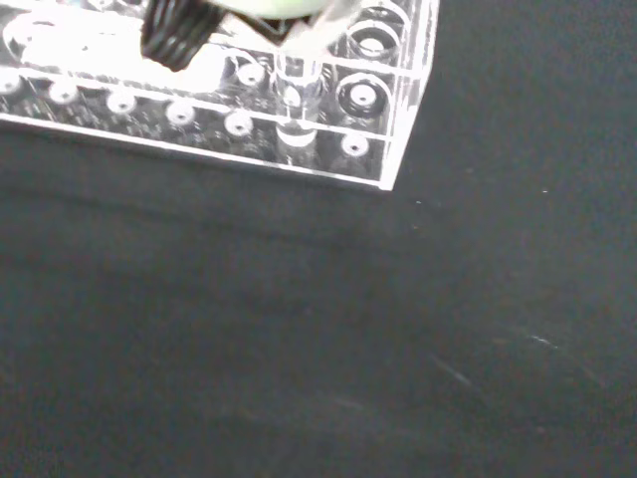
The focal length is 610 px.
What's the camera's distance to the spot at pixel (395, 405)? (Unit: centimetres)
21.6 centimetres
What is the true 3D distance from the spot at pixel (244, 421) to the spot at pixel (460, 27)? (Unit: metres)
0.202 metres
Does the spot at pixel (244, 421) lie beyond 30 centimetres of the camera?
No
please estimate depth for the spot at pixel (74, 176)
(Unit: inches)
9.6 inches
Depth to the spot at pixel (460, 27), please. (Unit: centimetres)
28.8 centimetres
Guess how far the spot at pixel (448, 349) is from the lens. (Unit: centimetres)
22.6 centimetres
